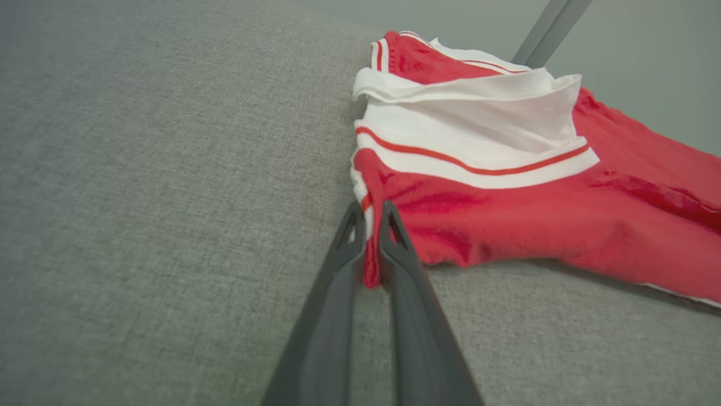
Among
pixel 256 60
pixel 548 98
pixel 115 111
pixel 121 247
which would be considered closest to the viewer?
pixel 121 247

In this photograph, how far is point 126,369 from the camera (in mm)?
72

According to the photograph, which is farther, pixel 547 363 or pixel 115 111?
pixel 115 111

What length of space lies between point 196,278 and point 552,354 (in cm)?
13.2

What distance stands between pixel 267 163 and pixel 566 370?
147mm

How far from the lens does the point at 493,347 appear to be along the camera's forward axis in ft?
0.326

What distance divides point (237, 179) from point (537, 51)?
26.28 inches

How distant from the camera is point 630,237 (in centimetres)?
12.6

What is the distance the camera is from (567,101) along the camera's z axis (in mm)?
149

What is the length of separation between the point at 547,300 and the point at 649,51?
2.352 feet

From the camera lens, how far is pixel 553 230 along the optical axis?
12.2 cm

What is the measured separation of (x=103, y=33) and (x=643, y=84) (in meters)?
0.873

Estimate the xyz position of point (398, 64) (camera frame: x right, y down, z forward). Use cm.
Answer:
(2.6, -9.4, 20.2)

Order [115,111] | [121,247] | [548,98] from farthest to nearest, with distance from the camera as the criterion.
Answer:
[548,98] > [115,111] > [121,247]

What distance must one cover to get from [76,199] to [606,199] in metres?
0.259

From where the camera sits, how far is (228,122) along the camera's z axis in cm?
13.4

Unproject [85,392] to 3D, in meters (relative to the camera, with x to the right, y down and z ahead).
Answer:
(-0.073, 0.053, 0.066)

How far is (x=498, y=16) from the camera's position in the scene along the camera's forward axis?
1.685 ft

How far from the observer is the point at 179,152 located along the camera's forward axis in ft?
0.383

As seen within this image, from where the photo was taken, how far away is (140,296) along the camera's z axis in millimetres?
82

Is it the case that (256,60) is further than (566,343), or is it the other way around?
(256,60)

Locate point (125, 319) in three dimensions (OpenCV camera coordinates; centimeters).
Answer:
(-7.0, 3.8, 7.8)

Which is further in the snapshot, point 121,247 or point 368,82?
point 368,82
